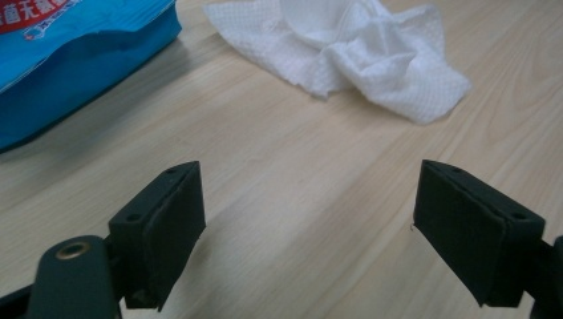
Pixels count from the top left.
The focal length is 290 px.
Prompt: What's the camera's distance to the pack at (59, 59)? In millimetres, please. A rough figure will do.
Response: 109 millimetres

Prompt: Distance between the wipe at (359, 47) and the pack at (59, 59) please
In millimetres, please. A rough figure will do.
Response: 132 millimetres

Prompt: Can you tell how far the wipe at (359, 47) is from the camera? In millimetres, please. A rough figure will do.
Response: 147 millimetres

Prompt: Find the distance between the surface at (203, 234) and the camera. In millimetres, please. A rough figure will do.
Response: 114 millimetres

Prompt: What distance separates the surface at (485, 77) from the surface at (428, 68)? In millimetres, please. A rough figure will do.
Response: 54 millimetres

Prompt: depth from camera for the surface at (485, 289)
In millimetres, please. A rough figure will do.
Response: 67 millimetres

